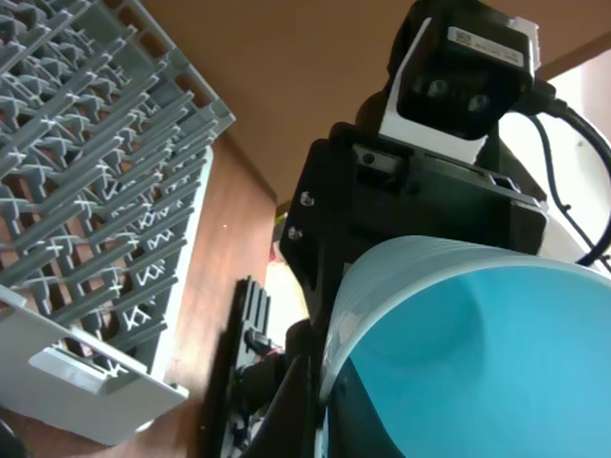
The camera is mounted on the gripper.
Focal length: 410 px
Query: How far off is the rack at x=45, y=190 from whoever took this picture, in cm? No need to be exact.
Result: Depth: 42 centimetres.
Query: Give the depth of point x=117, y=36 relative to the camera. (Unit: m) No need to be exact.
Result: Close to 0.59 metres.
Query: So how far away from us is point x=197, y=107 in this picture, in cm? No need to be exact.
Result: I'd estimate 66 centimetres.
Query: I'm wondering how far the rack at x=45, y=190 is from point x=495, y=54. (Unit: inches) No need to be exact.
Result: Best guess: 17 inches.
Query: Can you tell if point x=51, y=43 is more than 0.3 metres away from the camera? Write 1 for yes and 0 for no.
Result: 1
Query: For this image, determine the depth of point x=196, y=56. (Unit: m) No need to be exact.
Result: Point x=196, y=56 sits about 0.78 metres away.
